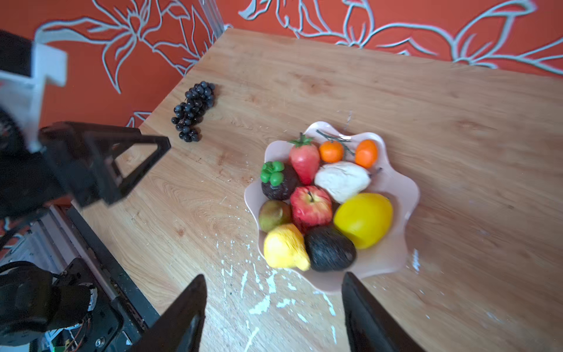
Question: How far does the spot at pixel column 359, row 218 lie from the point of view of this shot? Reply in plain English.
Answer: Somewhere near 269 mm.

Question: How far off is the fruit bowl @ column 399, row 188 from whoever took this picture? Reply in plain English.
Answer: I'd say 293 mm.

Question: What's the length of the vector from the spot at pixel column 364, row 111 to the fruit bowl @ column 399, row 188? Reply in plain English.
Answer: About 201 mm.

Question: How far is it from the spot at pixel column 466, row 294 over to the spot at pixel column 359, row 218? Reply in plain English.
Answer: I'd say 174 mm.

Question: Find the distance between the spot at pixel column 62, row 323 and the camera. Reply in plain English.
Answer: Roughly 331 mm from the viewpoint.

